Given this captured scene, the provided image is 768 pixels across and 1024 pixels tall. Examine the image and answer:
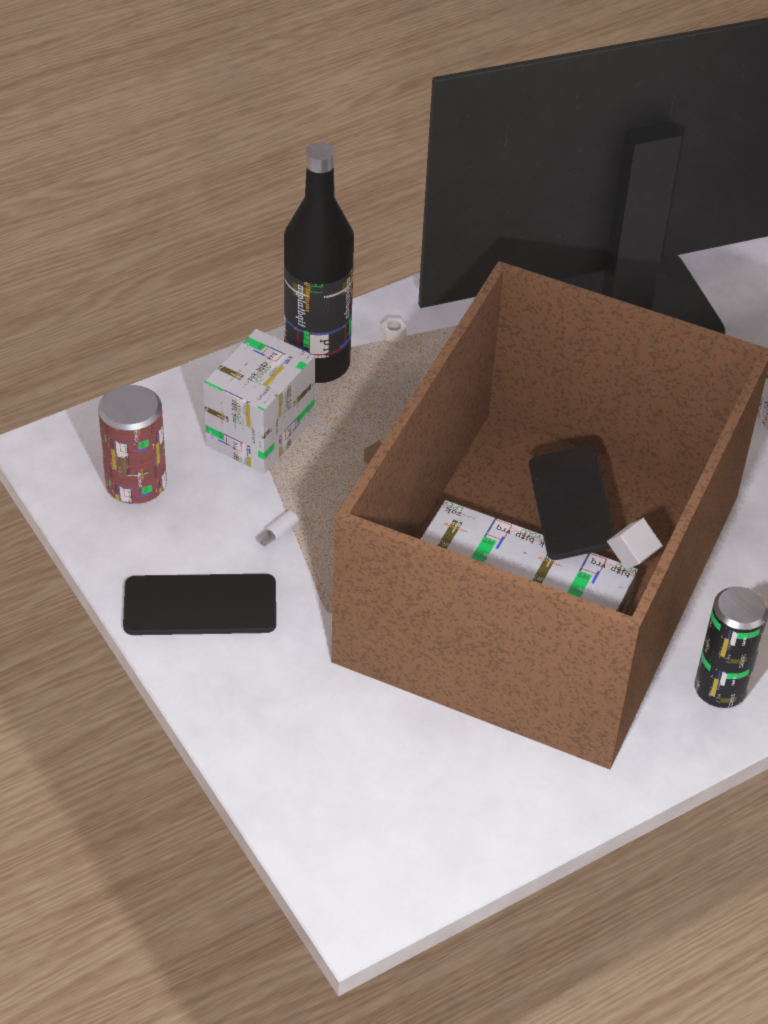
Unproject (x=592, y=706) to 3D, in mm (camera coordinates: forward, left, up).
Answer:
(1957, -197, -183)

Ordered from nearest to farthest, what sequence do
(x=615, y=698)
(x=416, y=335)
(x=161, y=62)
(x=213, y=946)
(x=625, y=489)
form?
(x=615, y=698) < (x=625, y=489) < (x=416, y=335) < (x=213, y=946) < (x=161, y=62)

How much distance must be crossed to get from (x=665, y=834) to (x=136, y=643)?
913 millimetres

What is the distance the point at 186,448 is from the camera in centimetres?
228.0

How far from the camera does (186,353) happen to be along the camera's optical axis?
327.4 centimetres

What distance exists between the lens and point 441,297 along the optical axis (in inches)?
91.54

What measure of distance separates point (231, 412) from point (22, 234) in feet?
4.445

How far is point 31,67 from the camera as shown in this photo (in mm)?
3754

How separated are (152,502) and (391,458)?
34.1cm

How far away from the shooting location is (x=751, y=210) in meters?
2.388

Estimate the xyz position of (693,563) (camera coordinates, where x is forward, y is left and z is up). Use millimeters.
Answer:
(2081, -310, -52)

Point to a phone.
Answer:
(571,502)

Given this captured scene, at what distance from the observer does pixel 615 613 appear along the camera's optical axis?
1860 millimetres

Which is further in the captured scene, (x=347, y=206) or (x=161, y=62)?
(x=161, y=62)

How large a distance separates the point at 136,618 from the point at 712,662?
57.9 centimetres

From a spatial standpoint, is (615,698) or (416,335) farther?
(416,335)

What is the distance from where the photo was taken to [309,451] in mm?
2283

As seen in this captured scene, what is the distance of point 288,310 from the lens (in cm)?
229.6

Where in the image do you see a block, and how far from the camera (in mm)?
(634, 543), 2045 mm
